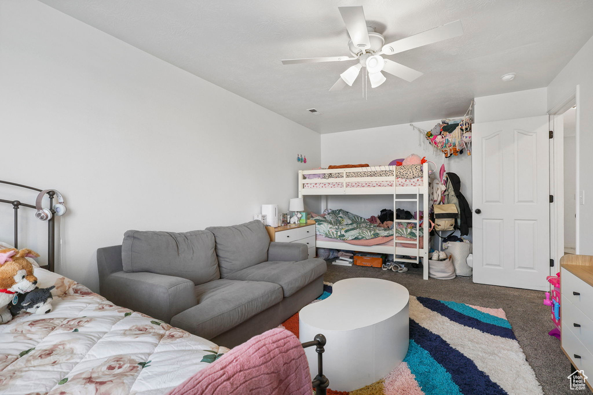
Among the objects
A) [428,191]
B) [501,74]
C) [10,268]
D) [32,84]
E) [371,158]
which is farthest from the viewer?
[371,158]

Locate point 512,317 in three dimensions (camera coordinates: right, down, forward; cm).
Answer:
(195, 109, 259)

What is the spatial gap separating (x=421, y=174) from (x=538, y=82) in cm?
156

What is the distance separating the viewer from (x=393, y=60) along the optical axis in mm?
2670

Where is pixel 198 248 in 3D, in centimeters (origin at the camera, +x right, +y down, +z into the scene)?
(-87, 46, 254)

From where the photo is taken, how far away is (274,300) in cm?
230

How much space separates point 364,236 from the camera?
14.0 ft

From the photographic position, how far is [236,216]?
140 inches

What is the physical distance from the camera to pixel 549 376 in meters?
1.75

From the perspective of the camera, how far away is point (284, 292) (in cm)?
247

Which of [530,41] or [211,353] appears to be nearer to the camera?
[211,353]

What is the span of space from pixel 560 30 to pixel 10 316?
3792mm

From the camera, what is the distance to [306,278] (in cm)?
273

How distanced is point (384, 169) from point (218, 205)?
2412 mm

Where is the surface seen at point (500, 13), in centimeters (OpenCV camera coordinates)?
(140, -127, 197)

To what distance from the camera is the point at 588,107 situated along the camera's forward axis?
7.63 ft

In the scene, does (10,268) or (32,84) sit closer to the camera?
(10,268)

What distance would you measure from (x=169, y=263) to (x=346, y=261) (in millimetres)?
3080

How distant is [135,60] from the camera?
2.45 meters

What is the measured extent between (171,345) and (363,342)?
1.08m

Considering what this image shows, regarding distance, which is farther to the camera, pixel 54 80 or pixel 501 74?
pixel 501 74

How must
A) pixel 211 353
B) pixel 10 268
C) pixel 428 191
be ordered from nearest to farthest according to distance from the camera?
pixel 211 353
pixel 10 268
pixel 428 191

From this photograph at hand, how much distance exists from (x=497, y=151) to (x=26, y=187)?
4.52m
